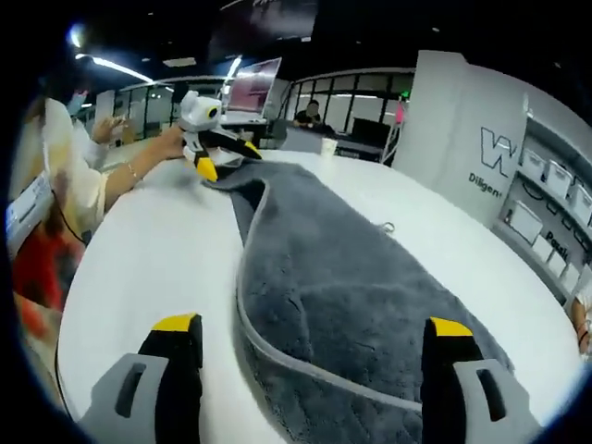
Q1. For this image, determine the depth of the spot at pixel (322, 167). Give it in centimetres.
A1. Approximately 64.1 centimetres

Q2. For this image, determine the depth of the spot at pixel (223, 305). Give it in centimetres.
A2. Approximately 15.5 centimetres

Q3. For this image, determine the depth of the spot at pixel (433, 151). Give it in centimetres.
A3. Approximately 199.3 centimetres

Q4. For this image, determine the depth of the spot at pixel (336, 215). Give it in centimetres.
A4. Approximately 34.7 centimetres

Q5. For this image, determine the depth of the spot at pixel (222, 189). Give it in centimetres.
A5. Approximately 35.8 centimetres

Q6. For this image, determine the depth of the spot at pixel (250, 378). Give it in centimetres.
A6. Approximately 10.6 centimetres

